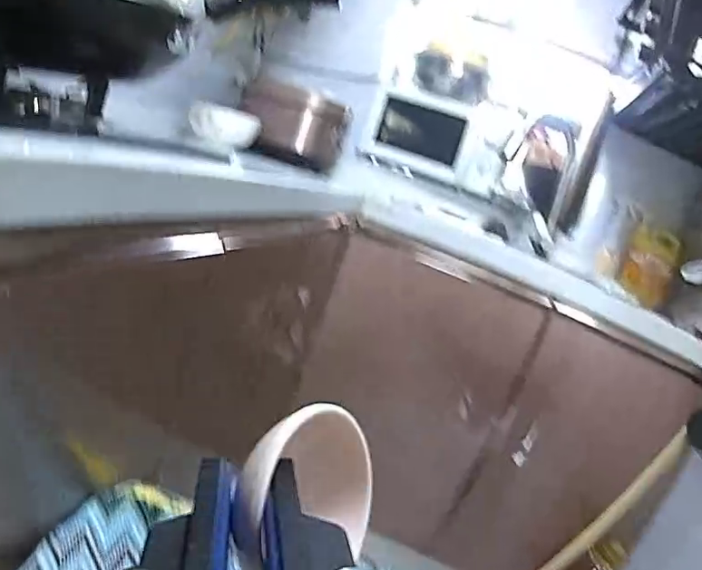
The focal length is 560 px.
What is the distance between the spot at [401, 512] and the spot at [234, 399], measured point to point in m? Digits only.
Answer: 0.60
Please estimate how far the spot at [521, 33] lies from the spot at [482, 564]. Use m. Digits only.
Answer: 1.49
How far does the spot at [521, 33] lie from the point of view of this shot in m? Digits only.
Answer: 1.56
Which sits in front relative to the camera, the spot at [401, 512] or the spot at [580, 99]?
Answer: spot at [401, 512]
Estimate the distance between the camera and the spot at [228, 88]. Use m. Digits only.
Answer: 1.56
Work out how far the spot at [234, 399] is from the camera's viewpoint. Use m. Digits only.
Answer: 0.85
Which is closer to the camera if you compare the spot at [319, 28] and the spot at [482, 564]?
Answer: spot at [482, 564]
